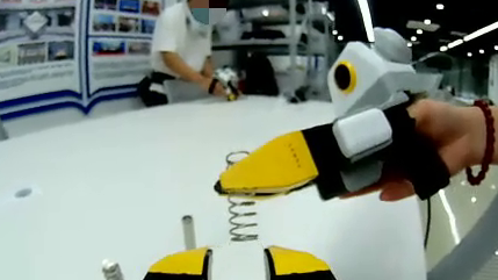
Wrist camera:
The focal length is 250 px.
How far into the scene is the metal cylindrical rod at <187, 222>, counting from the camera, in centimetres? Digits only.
22.7

